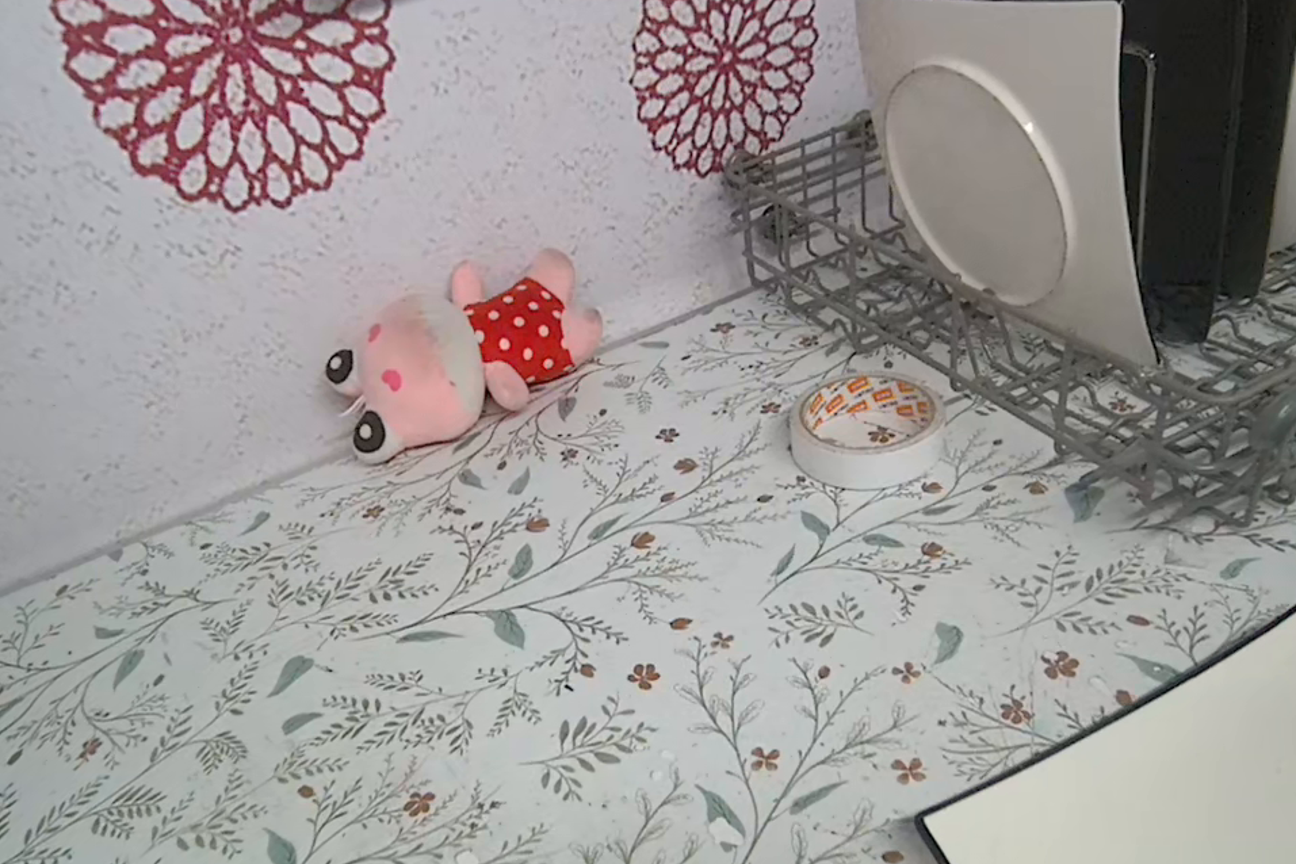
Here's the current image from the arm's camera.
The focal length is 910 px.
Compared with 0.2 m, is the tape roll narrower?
yes
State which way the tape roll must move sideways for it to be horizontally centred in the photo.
left
